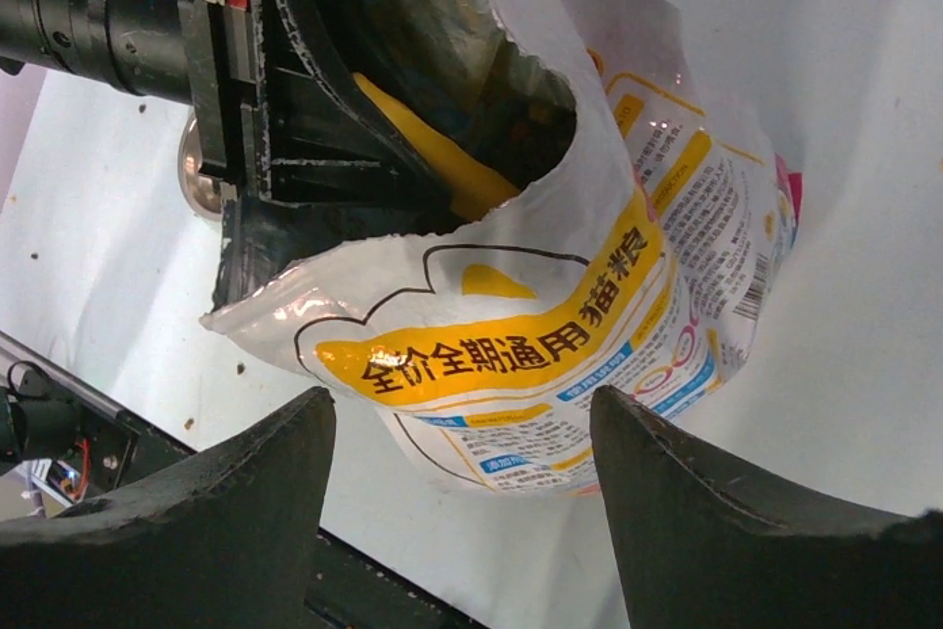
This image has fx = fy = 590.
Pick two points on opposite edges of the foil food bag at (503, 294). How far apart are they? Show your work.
Real size ≈ 21.2 cm
Edge pixels: (402, 447), (678, 33)
Size in the image = √((678 − 402)² + (447 − 33)²) = 498 px
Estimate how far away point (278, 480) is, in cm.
10.4
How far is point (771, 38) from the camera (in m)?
0.417
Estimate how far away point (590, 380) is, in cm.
20.6
